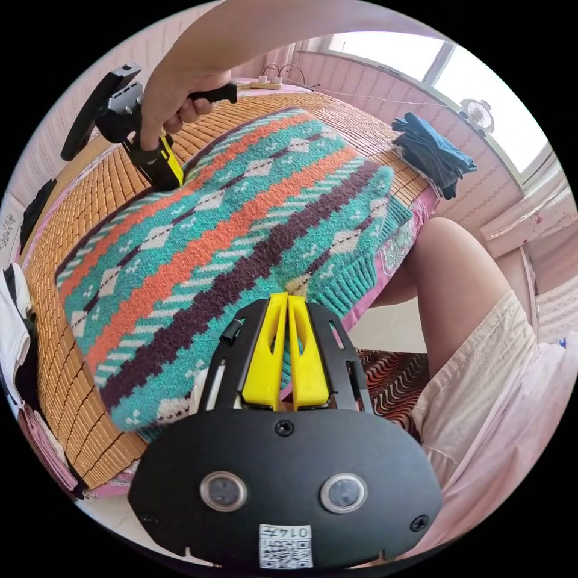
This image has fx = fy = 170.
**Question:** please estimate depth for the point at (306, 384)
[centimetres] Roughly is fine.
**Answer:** Approximately 7 cm.

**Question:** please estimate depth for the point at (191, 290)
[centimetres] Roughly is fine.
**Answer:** Approximately 15 cm.

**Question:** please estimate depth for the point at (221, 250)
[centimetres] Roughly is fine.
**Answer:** Approximately 17 cm.

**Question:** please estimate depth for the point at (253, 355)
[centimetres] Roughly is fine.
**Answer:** Approximately 8 cm.

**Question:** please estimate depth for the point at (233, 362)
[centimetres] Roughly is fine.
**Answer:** Approximately 7 cm.

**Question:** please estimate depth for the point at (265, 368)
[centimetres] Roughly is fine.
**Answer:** Approximately 7 cm.

